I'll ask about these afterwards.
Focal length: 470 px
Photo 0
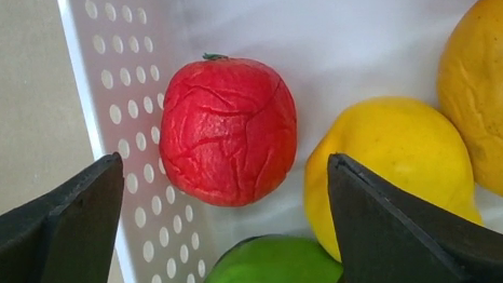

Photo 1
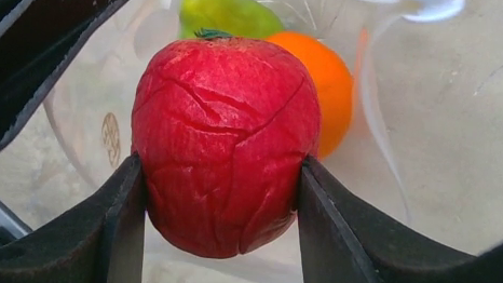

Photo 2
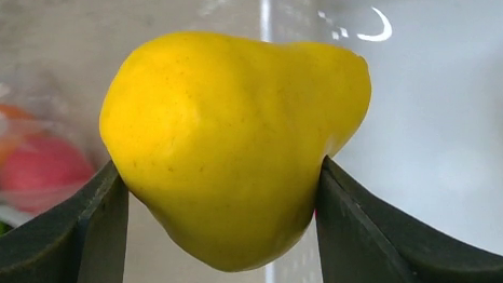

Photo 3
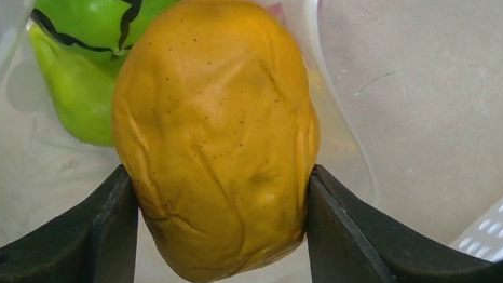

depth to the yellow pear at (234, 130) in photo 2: 0.11 meters
